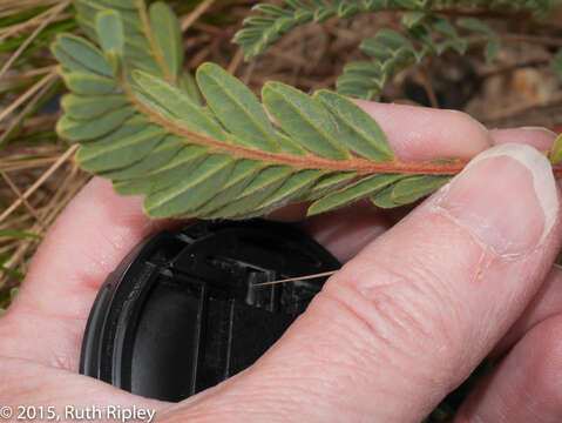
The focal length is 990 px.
> Looking at this picture, how long is the green leaflet at (x=353, y=193)? Tell me briefly.
Around 1.6 cm, longest side.
> Looking at this picture, how long is the thin twig at (x=297, y=279)? Tell me briefly.
Around 1.4 cm, longest side.
> Please tell me the depth of the green leaflet at (x=353, y=193) as seen from the camera. Answer in a sentence.
The green leaflet at (x=353, y=193) sits about 15.6 cm away.
